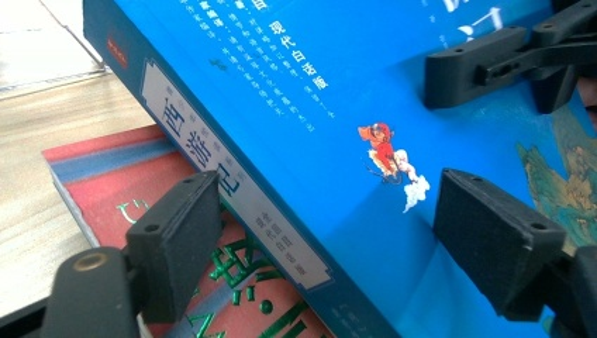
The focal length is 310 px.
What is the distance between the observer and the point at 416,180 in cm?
10.3

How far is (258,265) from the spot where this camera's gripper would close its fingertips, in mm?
40

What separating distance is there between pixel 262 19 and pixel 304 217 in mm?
79

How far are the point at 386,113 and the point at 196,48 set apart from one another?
74 millimetres

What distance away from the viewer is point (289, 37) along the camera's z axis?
4.57 inches

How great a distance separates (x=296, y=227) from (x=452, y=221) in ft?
0.144

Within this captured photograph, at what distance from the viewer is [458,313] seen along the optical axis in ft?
0.282

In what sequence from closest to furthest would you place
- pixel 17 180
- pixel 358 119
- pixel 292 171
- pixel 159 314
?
pixel 159 314
pixel 292 171
pixel 358 119
pixel 17 180

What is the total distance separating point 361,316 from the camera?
0.081 m

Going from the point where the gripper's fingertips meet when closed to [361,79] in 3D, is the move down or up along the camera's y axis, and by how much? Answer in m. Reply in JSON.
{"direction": "up", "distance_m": 0.044}

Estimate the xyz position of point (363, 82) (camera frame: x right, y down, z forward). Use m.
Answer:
(0.026, -0.035, 0.124)

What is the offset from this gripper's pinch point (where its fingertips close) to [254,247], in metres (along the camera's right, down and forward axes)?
(-0.027, 0.024, 0.008)

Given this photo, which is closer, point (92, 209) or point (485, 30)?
point (92, 209)

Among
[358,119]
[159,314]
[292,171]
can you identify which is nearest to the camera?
[159,314]

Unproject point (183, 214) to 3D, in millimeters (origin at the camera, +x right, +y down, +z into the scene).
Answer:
(-26, 10, 68)

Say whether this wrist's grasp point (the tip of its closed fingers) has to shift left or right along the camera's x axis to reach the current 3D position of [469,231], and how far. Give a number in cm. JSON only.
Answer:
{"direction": "right", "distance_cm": 3.4}

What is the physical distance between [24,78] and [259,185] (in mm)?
175

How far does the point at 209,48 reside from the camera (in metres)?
0.099

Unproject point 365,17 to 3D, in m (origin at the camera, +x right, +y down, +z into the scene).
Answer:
(0.030, -0.068, 0.137)

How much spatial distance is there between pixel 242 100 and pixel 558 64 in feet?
0.419

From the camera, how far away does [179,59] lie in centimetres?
9.3

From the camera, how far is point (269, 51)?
0.110 meters

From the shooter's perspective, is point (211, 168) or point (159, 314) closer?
point (159, 314)

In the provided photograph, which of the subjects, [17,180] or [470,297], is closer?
[470,297]

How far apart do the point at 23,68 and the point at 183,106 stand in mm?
146

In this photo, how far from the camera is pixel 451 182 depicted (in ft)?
0.277

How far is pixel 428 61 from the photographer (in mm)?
122
